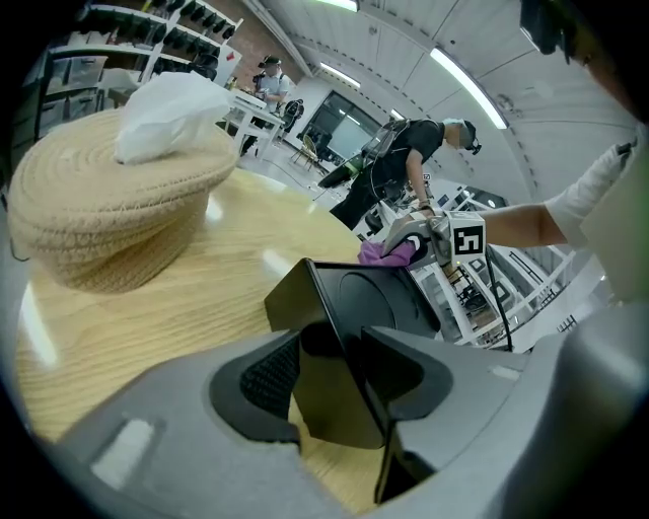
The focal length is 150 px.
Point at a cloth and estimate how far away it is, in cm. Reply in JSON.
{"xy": [400, 256], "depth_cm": 27.3}
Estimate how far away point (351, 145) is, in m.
4.754
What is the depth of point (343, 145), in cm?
478.5
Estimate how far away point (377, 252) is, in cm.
30.4
